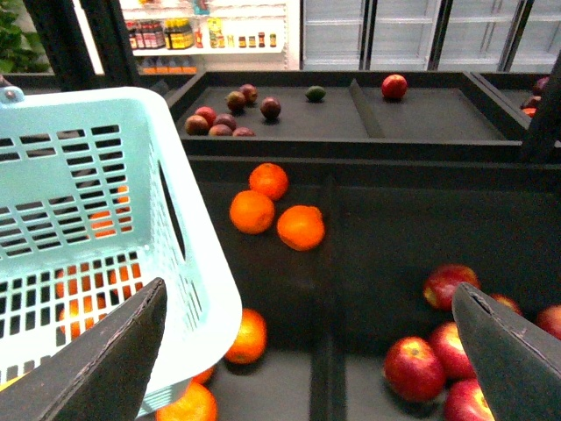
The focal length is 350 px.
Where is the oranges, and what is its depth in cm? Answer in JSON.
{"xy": [267, 211], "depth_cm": 70.5}
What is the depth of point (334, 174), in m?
0.867
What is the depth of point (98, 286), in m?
0.393
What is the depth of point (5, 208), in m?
0.357
